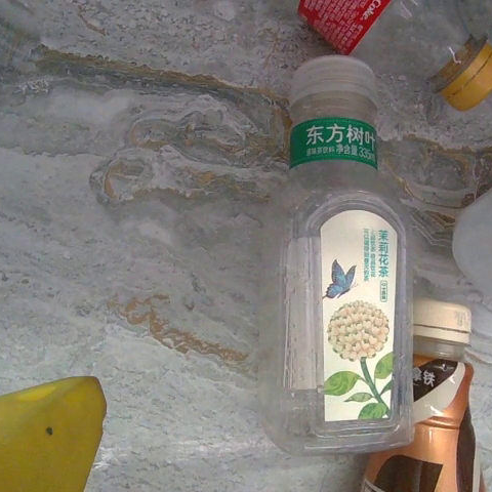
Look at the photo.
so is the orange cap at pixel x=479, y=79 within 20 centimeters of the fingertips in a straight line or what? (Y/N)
Y
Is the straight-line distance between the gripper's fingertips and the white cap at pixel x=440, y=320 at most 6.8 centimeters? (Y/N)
N
